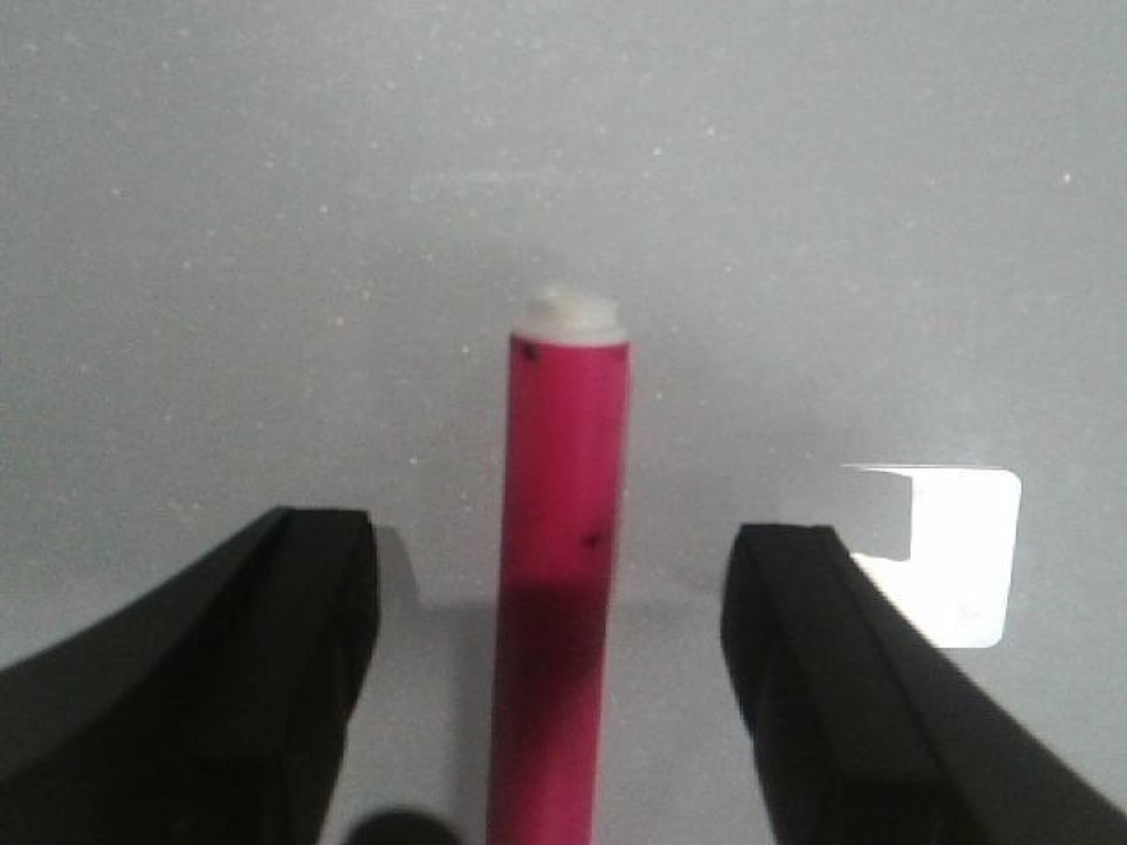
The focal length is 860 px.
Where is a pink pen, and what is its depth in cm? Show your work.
Position in the image: (559, 583)
Edge pixels: (499, 564), (614, 570)
Span in pixels = √((614 − 499)² + (570 − 564)²) = 115 px
Physical span ≈ 1.5 cm
Depth = focal length × physical span ÷ span in pixels = 860 × 1.5 ÷ 115 = 11.2 cm
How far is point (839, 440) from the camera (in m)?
0.119
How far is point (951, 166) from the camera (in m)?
0.113
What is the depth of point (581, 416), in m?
0.104
